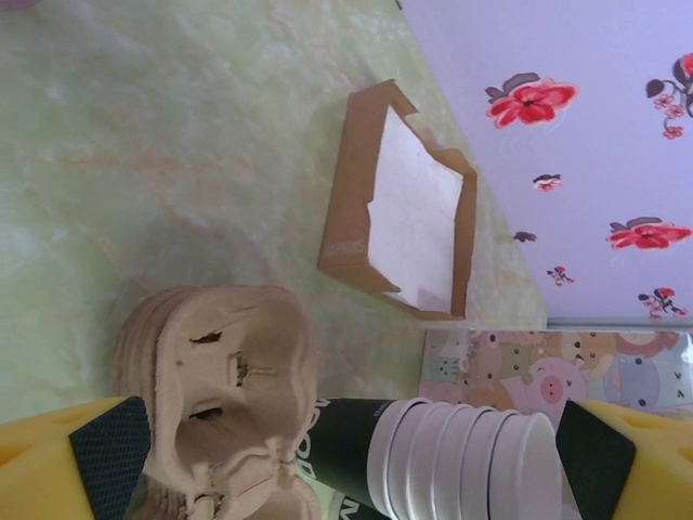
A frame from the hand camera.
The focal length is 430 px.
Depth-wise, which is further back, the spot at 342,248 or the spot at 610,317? the spot at 610,317
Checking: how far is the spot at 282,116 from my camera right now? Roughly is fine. roughly 38 centimetres
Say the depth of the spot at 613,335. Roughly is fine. roughly 41 centimetres
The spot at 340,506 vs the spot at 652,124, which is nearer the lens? the spot at 340,506
